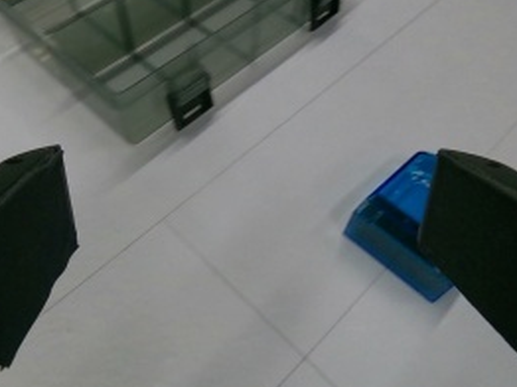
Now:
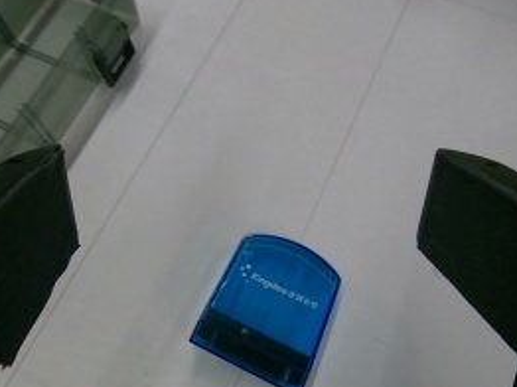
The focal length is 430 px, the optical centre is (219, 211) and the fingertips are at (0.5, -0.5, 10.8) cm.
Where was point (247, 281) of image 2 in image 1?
[416, 184]
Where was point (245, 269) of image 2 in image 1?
[417, 174]
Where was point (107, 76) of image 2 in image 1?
[313, 20]
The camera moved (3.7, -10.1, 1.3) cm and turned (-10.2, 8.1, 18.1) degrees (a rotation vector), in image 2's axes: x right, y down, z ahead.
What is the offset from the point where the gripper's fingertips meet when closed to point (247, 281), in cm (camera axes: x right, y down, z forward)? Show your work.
In image 1: (416, 184)
Lens distortion: small
Corrected for the turn = (416, 184) rotated by (10.2, -8.1, -18.1) degrees = (324, 59)
Disparity in y = 59 - 281 = -222 px
Pixels from centre = 59 - 211 = -152 px
Depth = (focal length * move down - pixels from centre * move ahead) / disparity = (430 * (-10.1) - (-152) * 1.3) / (-222) = (-4343 - (-197.6)) / (-222) = -4145.4 / (-222) = 18.7 cm
Right of the camera = (x - centre x) * depth / focal length = (247 - 219) * 18.7 / 430 = 1.2 cm
Down from the camera = (y - centre y) * depth / focal length = (281 - 211) * 18.7 / 430 = 3.0 cm
Offset = (right, down, depth) - fingertips = (1.2, 3.0, 18.7) - (0.5, -0.5, 10.8) = (0.7, 3.5, 7.9) cm
If I closed now, would that point be between the fingertips? no
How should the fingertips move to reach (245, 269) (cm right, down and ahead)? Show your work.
In image 1: (417, 174)
Lens distortion: small
Corrected for the turn = (417, 174) rotated by (10.2, -8.1, -18.1) degrees = (322, 49)
Disparity in y = 49 - 269 = -220 px
Pixels from centre = 49 - 211 = -162 px
Depth = (focal length * move down - pixels from centre * move ahead) / disparity = (430 * (-10.1) - (-162) * 1.3) / (-220) = (-4343 - (-210.6)) / (-220) = -4132.4 / (-220) = 18.8 cm
Right of the camera = (x - centre x) * depth / focal length = (245 - 219) * 18.8 / 430 = 1.1 cm
Down from the camera = (y - centre y) * depth / focal length = (269 - 211) * 18.8 / 430 = 2.5 cm
Offset = (right, down, depth) - fingertips = (1.1, 2.5, 18.8) - (0.5, -0.5, 10.8) = (0.6, 3.0, 8.0) cm
If I closed now, would that point be between the fingertips? no
